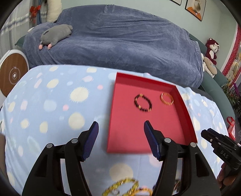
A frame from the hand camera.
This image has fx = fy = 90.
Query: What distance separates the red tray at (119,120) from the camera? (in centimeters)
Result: about 24.1 cm
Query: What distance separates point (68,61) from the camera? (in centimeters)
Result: about 70.4 cm
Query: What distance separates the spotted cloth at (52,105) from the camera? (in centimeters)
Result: about 22.7 cm
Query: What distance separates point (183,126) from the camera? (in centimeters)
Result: about 24.8 cm
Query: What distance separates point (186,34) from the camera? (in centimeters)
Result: about 99.5 cm
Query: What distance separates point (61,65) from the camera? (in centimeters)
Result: about 37.3 cm
